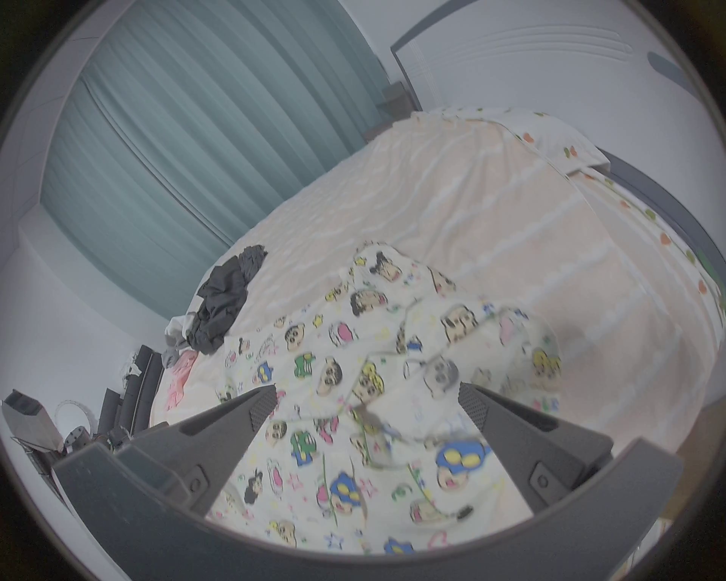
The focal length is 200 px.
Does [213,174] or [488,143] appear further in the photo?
[213,174]

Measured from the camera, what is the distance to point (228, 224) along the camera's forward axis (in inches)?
53.95

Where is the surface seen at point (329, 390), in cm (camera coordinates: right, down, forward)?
(-4.4, 13.2, 24.0)

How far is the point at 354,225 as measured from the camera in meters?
0.47

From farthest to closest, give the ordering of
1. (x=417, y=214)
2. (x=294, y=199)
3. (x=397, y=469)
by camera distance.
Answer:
(x=294, y=199)
(x=417, y=214)
(x=397, y=469)

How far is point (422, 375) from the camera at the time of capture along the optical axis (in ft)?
0.66

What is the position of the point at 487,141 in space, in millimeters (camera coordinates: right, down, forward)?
(215, -259, 251)

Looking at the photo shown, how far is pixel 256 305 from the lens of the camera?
51.8 cm

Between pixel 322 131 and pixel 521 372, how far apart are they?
5.129ft

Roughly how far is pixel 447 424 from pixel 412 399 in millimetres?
47

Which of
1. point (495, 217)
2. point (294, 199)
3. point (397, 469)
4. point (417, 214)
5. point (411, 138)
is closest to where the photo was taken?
point (397, 469)

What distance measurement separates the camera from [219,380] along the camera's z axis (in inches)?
14.97

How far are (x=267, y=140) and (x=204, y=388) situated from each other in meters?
1.45

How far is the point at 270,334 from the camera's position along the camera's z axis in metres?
0.39

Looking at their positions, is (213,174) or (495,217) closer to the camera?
(495,217)

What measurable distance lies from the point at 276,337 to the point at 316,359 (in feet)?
0.44

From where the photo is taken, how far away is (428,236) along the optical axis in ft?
0.99

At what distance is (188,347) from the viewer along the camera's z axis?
541 millimetres

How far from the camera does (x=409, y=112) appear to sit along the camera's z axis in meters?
0.88

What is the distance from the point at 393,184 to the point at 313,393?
48.4cm

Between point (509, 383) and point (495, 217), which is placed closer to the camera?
point (509, 383)

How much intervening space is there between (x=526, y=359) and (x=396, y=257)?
0.21m

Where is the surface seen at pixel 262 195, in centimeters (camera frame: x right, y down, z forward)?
(-75.8, -72.1, 129.9)
